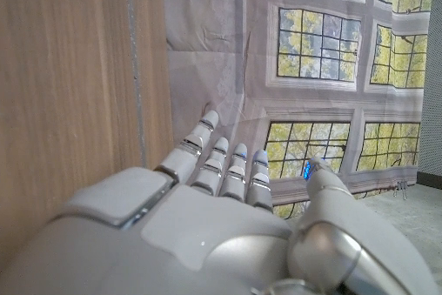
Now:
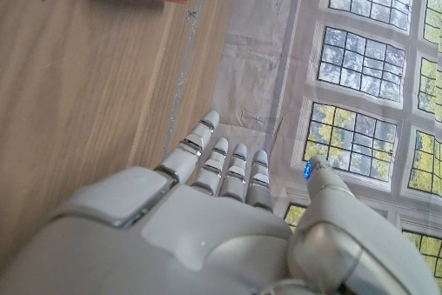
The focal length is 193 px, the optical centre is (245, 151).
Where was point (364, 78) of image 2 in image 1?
out of view
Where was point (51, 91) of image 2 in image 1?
out of view
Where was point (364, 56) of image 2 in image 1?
out of view
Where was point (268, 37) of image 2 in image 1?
out of view
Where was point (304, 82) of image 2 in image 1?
out of view
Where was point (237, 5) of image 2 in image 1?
out of view
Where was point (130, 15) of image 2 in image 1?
out of view
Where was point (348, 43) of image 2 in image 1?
out of view
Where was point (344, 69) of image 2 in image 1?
out of view
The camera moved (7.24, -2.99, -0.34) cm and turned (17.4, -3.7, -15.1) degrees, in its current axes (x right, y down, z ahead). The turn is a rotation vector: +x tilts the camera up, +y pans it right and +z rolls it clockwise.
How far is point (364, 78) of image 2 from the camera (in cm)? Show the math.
Same point in image 1: out of view, so can't triangulate
Depth by eye: about 58.9 cm
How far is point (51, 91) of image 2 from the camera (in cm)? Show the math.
Same point in image 1: out of view, so can't triangulate
Depth by eye: about 11.0 cm
